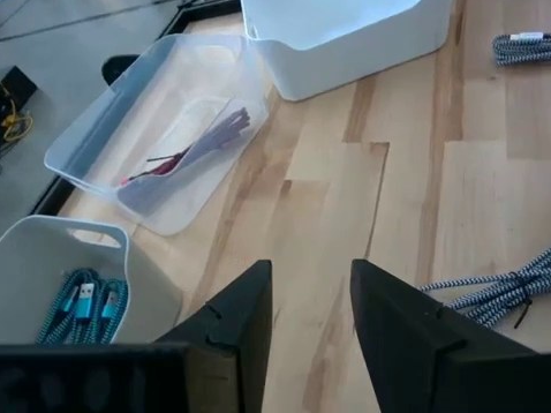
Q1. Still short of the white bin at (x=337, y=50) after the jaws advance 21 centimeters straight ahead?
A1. Yes.

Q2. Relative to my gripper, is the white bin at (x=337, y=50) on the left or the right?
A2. For the white bin at (x=337, y=50), it's right.

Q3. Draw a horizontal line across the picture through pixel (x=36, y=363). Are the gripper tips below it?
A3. No.

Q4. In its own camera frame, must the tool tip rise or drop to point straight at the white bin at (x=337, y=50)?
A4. I'd say up.

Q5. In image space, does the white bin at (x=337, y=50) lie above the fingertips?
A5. Yes.

